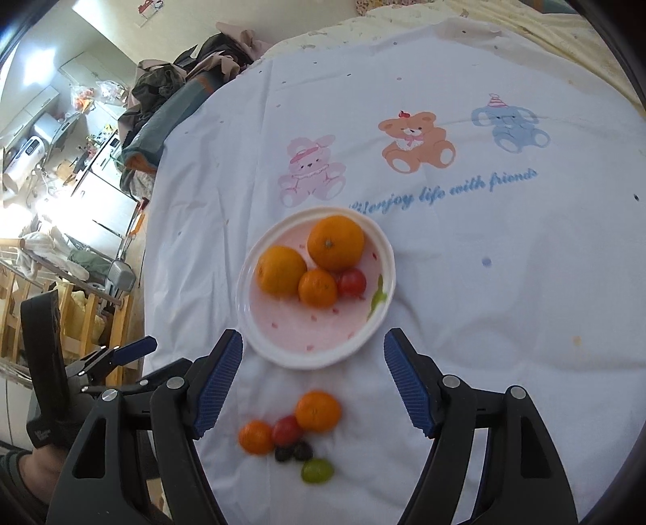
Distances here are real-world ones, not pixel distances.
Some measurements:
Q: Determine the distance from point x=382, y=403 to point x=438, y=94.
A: 46.4 cm.
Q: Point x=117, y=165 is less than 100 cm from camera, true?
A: No.
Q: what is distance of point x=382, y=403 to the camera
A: 20.2 cm.
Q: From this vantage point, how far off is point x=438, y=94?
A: 30.9 cm.
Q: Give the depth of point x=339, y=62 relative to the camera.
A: 48.3 cm.
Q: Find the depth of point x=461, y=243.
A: 22.7 cm.
